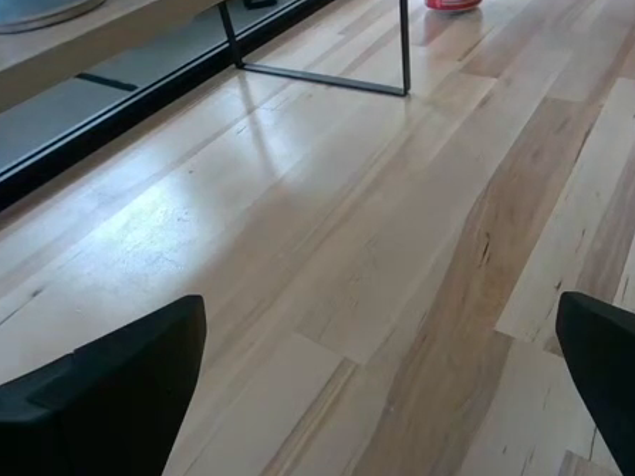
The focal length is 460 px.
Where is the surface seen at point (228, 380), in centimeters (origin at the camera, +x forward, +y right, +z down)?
(22.5, -4.3, 6.9)

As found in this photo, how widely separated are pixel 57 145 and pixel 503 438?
398 millimetres

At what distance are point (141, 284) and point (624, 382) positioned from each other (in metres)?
0.259

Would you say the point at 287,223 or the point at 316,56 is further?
the point at 316,56

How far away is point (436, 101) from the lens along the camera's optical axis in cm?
38.2

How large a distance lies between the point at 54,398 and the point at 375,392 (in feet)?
0.537

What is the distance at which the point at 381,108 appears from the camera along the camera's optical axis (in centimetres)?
38.9

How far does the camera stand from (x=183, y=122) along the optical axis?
0.427 meters

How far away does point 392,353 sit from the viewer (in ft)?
0.720

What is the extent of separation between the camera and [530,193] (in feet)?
0.926

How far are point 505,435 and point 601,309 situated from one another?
11.5 cm

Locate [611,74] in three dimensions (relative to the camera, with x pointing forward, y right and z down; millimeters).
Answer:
(370, 246, -137)

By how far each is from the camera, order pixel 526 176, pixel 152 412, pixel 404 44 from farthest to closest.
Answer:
pixel 404 44
pixel 526 176
pixel 152 412

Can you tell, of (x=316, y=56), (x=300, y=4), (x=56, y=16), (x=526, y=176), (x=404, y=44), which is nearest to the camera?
(x=56, y=16)

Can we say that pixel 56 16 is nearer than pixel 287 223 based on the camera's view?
Yes

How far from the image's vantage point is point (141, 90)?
0.454 meters

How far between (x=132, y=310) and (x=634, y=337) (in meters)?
0.252

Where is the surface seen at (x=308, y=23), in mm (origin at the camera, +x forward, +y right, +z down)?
(568, -10, -265)

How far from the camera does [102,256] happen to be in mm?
308

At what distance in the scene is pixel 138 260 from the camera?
30.0cm

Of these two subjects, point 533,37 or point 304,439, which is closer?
point 304,439

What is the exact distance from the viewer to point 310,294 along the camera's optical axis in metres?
0.255

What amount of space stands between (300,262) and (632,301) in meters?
0.175
